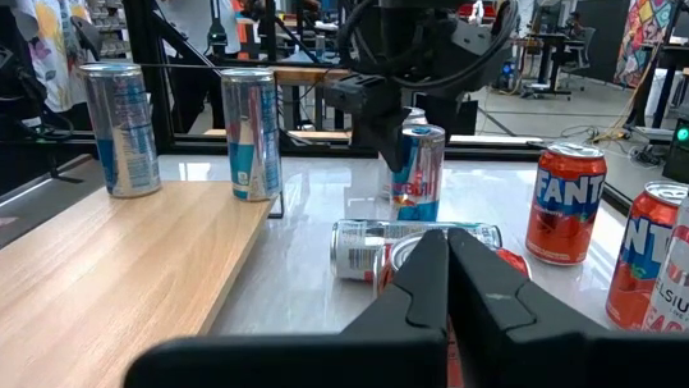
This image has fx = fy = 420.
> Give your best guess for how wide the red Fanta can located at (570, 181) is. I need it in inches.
Approx. 2.5 in.
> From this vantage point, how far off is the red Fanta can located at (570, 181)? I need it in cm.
Approx. 40.9 cm.
